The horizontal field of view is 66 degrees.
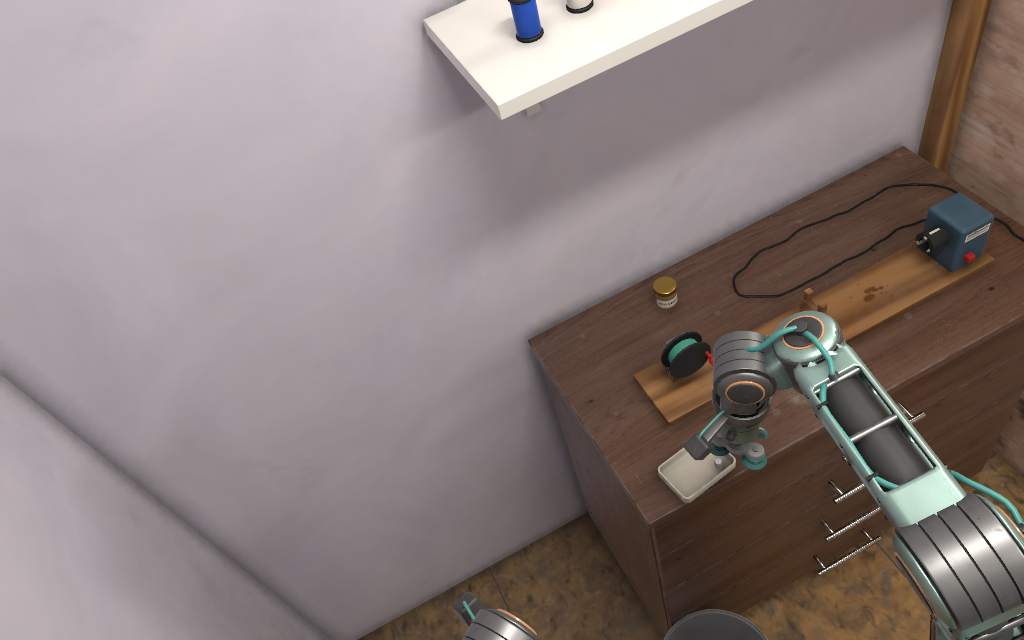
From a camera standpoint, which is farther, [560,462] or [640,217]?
[560,462]

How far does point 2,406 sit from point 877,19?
1.514m

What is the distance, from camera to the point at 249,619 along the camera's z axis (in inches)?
60.52

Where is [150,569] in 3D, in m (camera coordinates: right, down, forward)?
(-0.572, 0.395, 1.240)

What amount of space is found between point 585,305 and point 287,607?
0.984 m

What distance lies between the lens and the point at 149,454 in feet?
4.315

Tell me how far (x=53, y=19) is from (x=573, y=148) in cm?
73.4

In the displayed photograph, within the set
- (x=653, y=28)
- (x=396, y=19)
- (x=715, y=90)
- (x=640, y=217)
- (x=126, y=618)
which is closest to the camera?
(x=653, y=28)

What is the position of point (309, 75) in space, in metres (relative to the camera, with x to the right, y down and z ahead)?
(-0.260, -0.314, 1.004)

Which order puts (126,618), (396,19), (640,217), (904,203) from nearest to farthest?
(396,19), (126,618), (640,217), (904,203)

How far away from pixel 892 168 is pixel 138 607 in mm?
1589

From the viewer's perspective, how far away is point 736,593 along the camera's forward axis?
171.7cm

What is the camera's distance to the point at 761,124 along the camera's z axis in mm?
1427

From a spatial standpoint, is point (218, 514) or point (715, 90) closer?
point (715, 90)

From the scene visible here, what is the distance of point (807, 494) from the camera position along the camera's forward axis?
1501 mm

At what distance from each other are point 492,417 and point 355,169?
71.1 centimetres

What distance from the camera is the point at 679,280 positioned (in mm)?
1549

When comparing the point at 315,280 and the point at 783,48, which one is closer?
the point at 315,280

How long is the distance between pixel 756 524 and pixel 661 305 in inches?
17.85

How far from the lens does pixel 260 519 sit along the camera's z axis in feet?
5.105

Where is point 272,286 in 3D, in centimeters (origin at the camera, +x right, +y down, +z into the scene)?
(-36.6, -5.1, 119.7)

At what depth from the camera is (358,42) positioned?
1003 mm

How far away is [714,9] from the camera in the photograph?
0.904m
